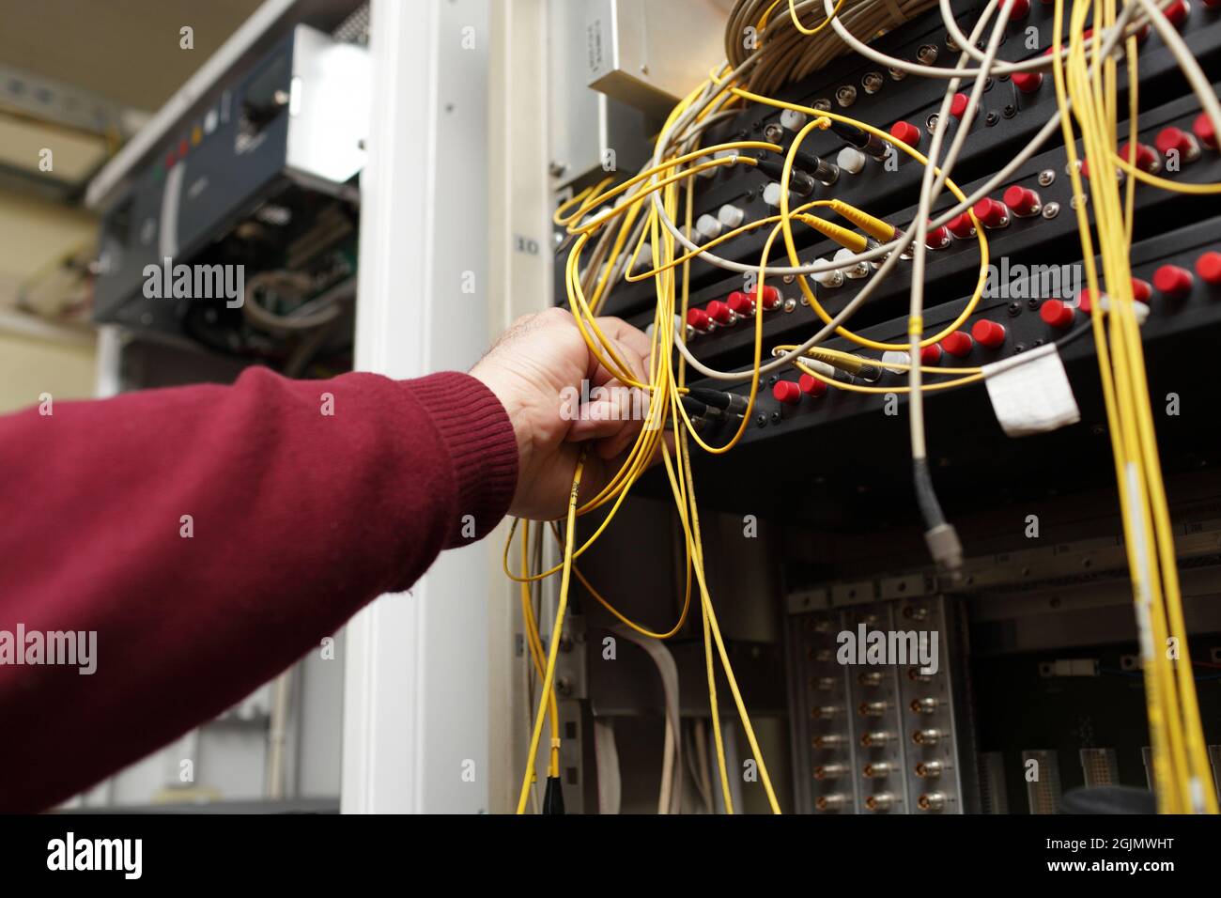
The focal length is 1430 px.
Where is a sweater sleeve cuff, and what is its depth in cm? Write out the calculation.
Pixel: (471, 450)
Edges: (453, 372), (489, 531)
Apparent size = √((489 − 453)² + (531 − 372)²) = 163 px
Physical size ≈ 8.6 cm
Distance = focal length × physical size / apparent size = 1430 × 8.6 / 163 = 75.4 cm
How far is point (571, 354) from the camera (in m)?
0.805
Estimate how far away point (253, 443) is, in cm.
66.8
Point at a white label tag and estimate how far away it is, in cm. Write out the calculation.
Pixel: (1030, 393)
Edges: (984, 365), (1075, 422)
Apparent size = √((1075 − 984)² + (422 − 365)²) = 107 px
Physical size ≈ 4.9 cm
Distance = focal length × physical size / apparent size = 1430 × 4.9 / 107 = 65.5 cm
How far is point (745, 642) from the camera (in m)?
1.049
